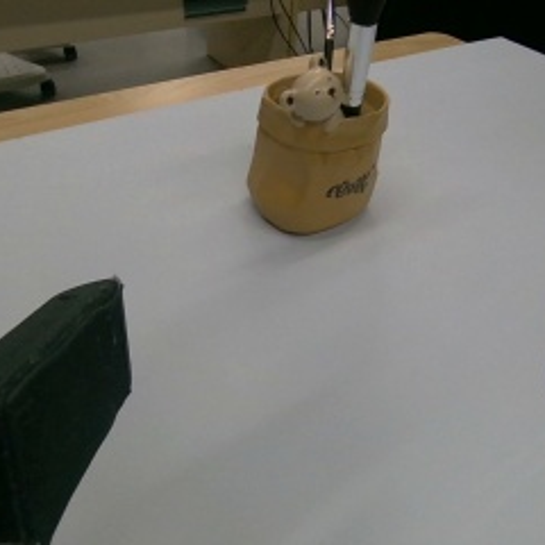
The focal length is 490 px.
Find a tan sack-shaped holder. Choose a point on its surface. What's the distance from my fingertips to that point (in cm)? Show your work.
Where the fingertips would meet: at (331, 305), depth ≈ 11.4 cm
Tan sack-shaped holder: at (314, 171), depth ≈ 28.4 cm
Ahead = object depth − fingertip depth = 28.4 − 11.4 = 17.0 cm
Right of the fingertips ≈ 0.5 cm
Down from the fingertips ≈ -6.6 cm
Total distance = √(ahead² + right² + down²) = √(17.0² + 0.5² + (-6.6)²) = 18.2 cm
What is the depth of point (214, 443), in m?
0.210
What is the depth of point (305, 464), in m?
0.206
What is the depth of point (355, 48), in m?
0.247
